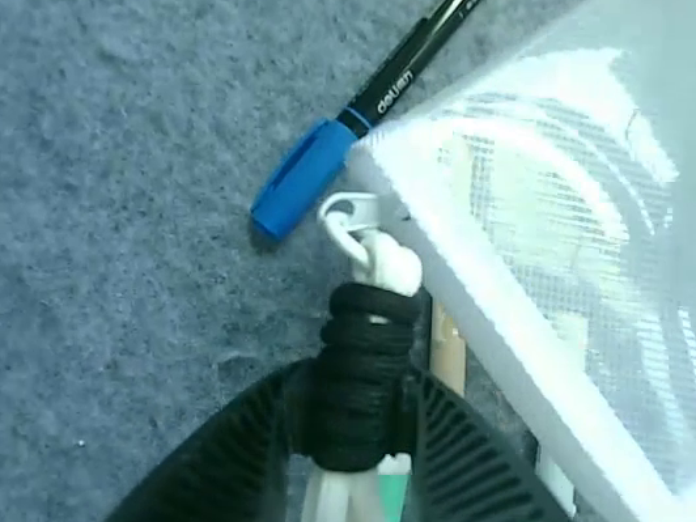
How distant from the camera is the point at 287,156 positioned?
0.185 metres

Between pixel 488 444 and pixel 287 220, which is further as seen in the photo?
pixel 287 220

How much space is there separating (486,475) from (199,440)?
0.047 m

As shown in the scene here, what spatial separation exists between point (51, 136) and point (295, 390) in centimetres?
12.9

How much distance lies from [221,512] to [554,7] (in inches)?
6.88

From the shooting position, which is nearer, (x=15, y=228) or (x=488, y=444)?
(x=488, y=444)

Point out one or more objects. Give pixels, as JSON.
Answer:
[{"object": "pouch", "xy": [578, 226]}, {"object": "black zipper cord", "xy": [363, 343]}]

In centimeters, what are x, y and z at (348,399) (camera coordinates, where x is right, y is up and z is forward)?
(0.0, -2.7, 11.3)

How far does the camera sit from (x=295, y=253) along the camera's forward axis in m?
0.189

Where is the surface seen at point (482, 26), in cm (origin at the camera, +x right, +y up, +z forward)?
(4.3, 7.4, 18.6)

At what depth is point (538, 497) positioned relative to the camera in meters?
0.086

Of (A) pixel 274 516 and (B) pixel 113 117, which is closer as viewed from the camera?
(A) pixel 274 516

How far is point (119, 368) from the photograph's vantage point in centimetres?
19.1

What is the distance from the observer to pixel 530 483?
0.089 meters

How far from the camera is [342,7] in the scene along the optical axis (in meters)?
0.188

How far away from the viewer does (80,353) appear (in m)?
0.191

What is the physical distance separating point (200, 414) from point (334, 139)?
9.6cm

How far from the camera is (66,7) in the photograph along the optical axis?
0.630 ft
